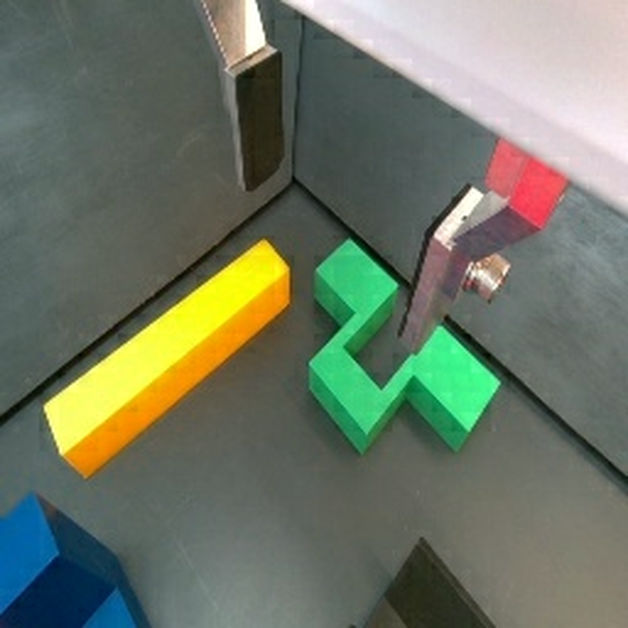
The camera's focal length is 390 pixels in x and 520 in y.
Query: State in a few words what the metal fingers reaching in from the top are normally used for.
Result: Gripping and holding objects
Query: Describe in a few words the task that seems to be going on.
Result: Picking up or sorting coloured blocks
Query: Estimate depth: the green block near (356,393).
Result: 11.3 inches
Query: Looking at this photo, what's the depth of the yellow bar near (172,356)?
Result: 11.6 inches
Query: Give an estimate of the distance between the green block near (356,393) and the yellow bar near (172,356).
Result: 5.6 inches
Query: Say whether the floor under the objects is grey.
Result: Yes, the floor is grey.
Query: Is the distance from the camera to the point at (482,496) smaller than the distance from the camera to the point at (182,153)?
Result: Yes
